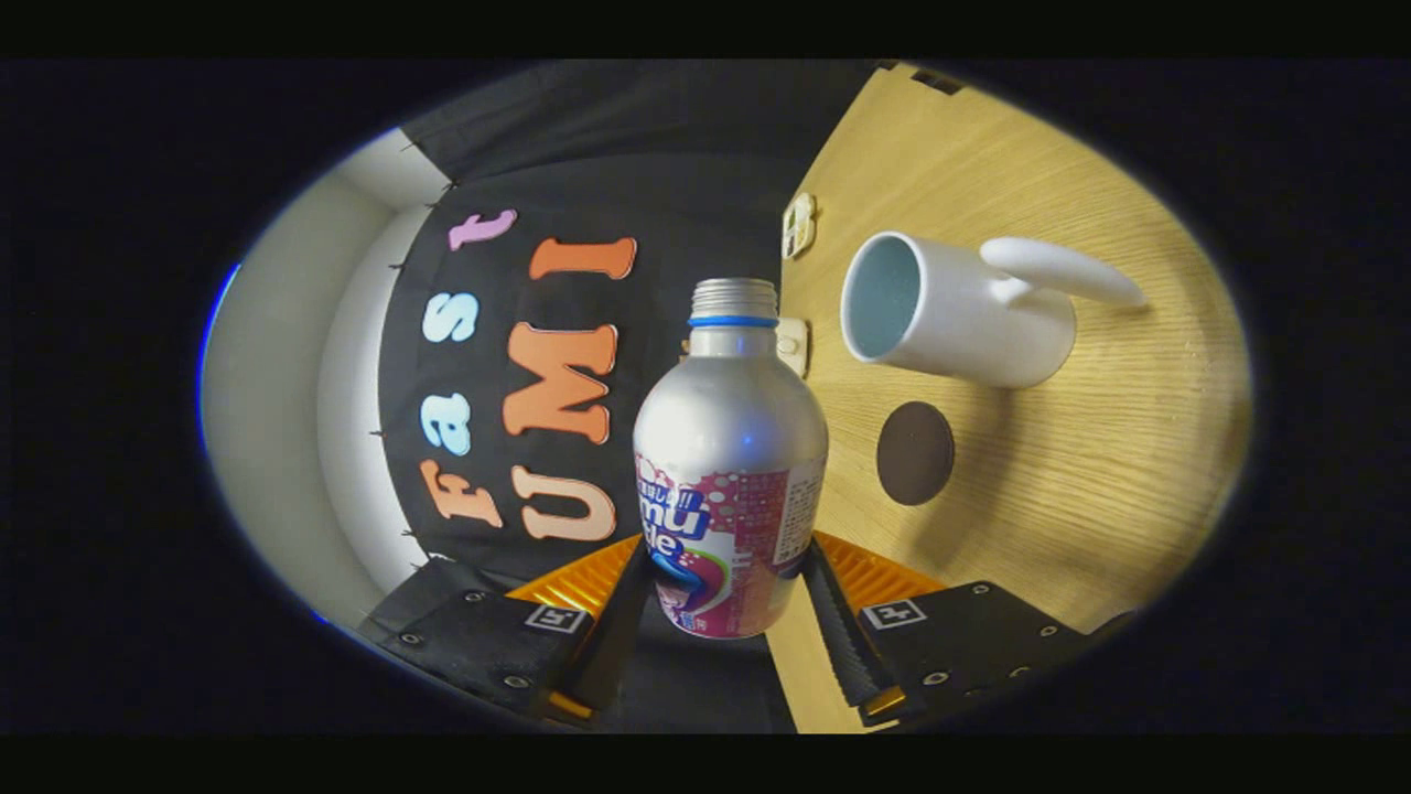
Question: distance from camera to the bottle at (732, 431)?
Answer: That's 9.4 centimeters.

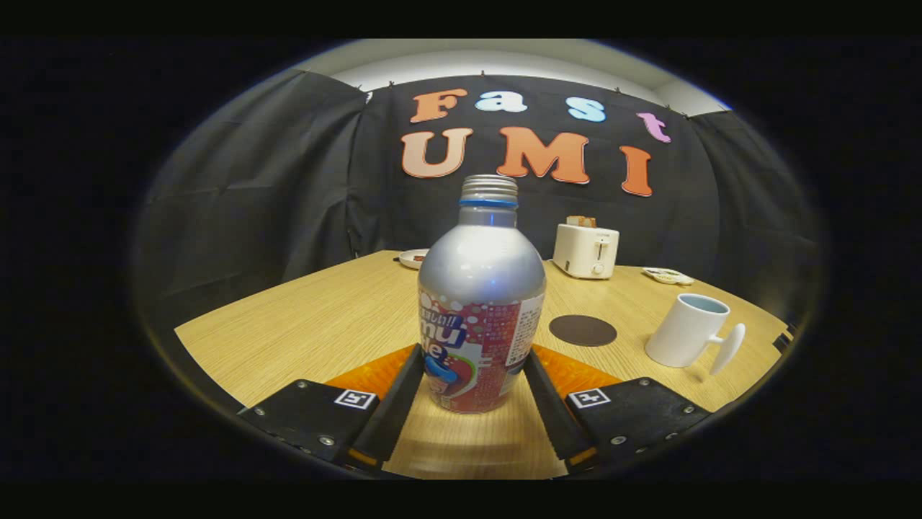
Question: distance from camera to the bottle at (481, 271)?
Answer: That's 10.5 centimeters.

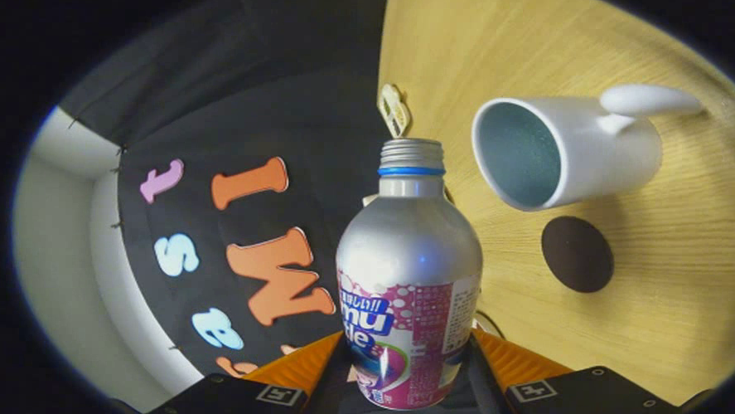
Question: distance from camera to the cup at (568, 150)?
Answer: That's 7.9 centimeters.

